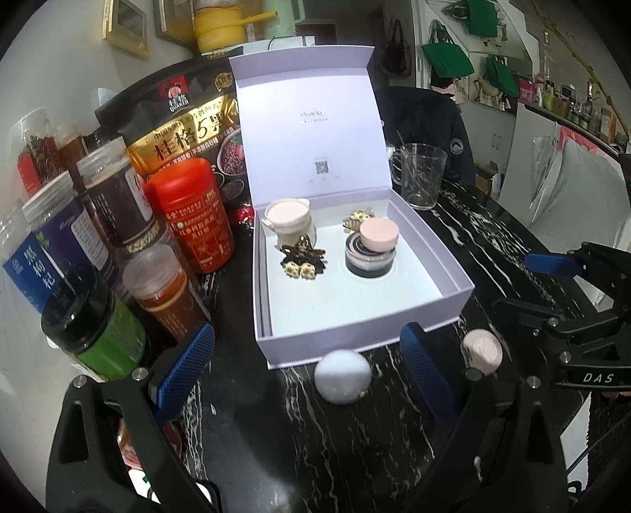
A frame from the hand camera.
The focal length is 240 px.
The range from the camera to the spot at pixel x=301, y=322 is 26.7 cm.
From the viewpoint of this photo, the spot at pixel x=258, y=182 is 34.8 cm away.
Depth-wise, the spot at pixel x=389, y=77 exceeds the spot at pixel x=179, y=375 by 194.5 cm.
